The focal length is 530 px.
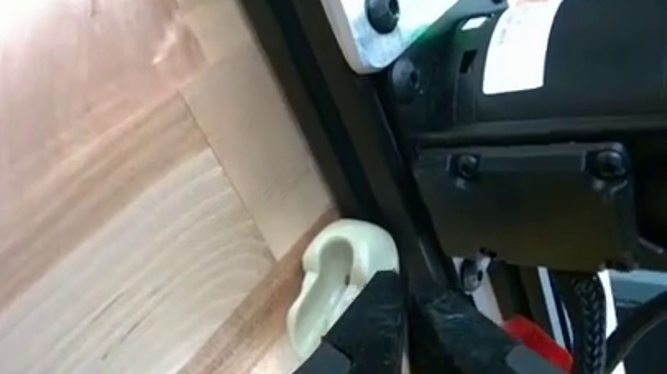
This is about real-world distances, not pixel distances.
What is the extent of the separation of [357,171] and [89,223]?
0.186 feet

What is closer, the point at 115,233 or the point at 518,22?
the point at 115,233

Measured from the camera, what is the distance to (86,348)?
86mm

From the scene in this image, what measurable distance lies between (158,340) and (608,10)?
0.336 ft

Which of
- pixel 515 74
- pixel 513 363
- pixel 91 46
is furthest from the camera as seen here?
pixel 515 74

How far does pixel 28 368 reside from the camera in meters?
0.080

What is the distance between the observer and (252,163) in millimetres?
110

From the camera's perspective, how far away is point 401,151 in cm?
11.4

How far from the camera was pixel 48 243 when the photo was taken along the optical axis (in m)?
0.082

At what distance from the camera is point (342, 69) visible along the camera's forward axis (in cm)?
10.4

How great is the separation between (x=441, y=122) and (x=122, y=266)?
0.223ft

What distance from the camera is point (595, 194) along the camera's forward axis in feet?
0.307

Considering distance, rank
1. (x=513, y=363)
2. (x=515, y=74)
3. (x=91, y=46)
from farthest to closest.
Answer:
(x=515, y=74)
(x=91, y=46)
(x=513, y=363)

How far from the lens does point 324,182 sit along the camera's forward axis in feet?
0.410

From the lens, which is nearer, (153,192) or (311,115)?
(153,192)

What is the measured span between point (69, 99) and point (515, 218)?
0.280 ft

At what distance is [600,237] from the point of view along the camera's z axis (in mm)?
100

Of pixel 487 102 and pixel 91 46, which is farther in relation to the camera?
pixel 487 102

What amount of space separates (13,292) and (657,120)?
10.3 cm

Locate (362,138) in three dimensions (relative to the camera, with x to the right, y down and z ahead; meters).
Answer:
(0.006, -0.010, 0.113)

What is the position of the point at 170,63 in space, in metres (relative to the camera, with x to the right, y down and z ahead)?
(-0.029, -0.022, 0.096)

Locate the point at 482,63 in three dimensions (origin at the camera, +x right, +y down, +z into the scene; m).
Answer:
(0.032, -0.026, 0.112)
